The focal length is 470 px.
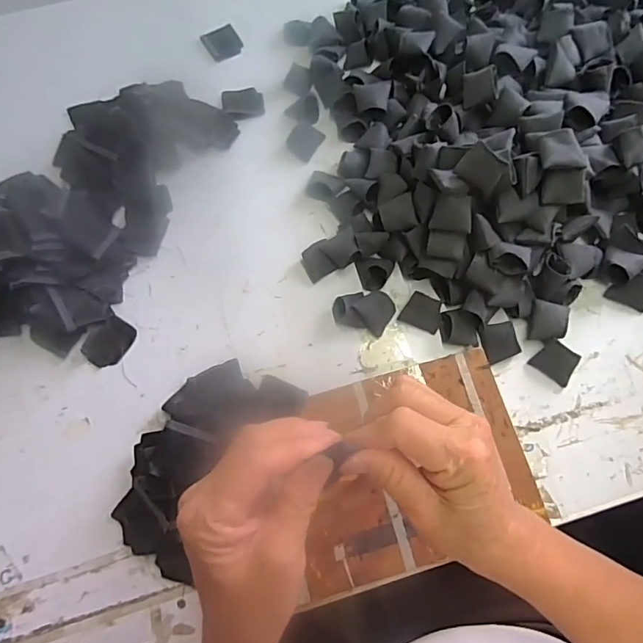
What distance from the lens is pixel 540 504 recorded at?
417 millimetres

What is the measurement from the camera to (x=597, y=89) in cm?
51.8

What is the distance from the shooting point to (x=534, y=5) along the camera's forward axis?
0.609m

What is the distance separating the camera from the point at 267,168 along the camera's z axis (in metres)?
0.590

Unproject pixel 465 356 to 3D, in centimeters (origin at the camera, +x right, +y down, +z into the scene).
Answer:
(15.0, 3.6, 47.7)

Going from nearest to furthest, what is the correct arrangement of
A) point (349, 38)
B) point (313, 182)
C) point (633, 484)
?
point (633, 484)
point (313, 182)
point (349, 38)

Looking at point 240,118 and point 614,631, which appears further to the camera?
point 240,118

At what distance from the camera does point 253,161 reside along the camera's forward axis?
59.5 centimetres

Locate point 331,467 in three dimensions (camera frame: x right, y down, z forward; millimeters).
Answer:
(6, 74, 236)

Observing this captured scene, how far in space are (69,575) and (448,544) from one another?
15.22 inches

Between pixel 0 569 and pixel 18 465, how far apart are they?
0.094 metres

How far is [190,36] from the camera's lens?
0.678 meters

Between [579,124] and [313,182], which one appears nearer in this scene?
[579,124]

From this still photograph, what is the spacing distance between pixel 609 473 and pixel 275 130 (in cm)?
54.3

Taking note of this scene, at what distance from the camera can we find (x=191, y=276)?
55.7 cm

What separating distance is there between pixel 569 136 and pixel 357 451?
37.8 centimetres

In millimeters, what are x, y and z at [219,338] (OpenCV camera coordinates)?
(-109, 19, 521)

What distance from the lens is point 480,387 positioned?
462 millimetres

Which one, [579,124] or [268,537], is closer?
[268,537]

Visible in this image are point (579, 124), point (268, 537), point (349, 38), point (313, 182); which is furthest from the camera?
point (349, 38)

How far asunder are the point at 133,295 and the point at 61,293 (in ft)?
0.228

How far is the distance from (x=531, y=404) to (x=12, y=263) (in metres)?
0.542

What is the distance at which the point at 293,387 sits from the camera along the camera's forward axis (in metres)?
0.479
